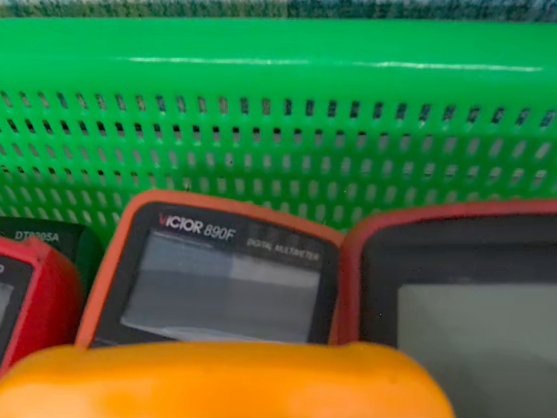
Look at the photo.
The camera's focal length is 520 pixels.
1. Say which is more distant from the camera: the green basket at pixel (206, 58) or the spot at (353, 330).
the green basket at pixel (206, 58)
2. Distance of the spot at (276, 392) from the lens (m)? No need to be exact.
about 0.07 m
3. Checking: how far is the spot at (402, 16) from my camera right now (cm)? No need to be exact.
about 25 cm
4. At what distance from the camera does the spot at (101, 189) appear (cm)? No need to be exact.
about 22 cm
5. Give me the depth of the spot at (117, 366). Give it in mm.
about 68 mm
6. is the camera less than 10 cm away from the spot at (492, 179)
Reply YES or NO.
NO
